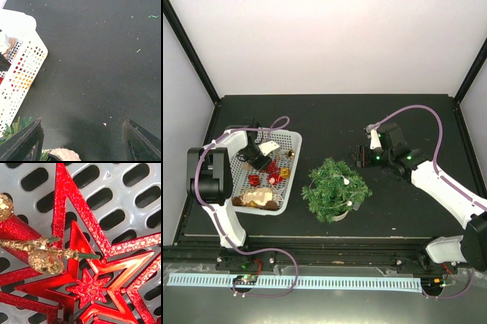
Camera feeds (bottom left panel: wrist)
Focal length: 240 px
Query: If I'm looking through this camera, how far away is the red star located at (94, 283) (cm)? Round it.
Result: Somewhere near 9 cm.
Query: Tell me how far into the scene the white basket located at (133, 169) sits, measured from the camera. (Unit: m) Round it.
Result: The depth is 0.09 m.
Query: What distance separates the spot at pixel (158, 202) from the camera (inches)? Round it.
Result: I'd estimate 4 in.
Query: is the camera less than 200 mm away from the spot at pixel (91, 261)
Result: yes
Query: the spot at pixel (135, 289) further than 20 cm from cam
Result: no
